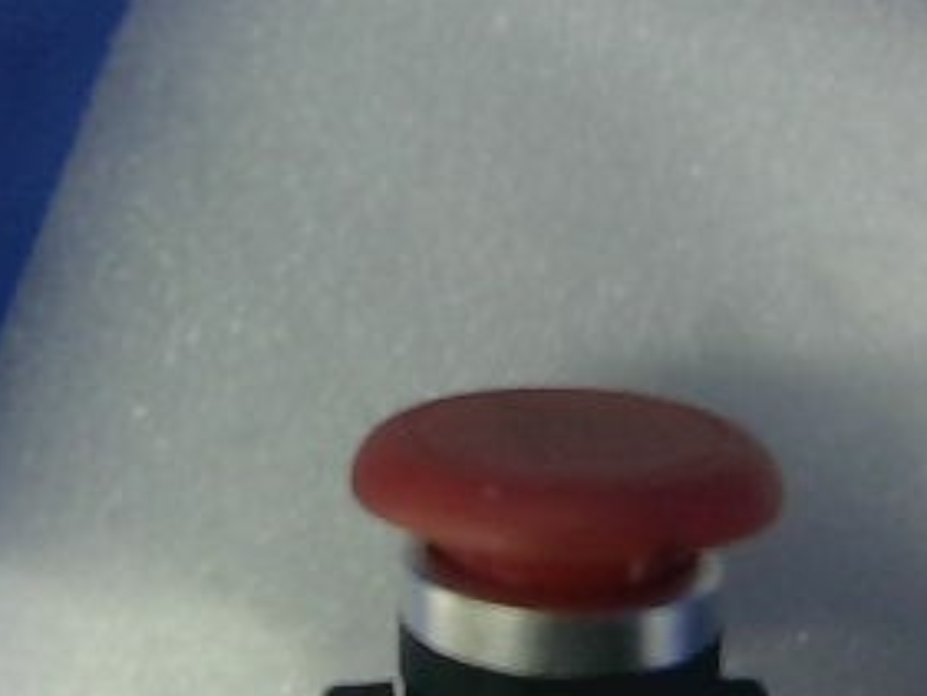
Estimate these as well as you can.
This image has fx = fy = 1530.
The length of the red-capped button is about 39 millimetres.
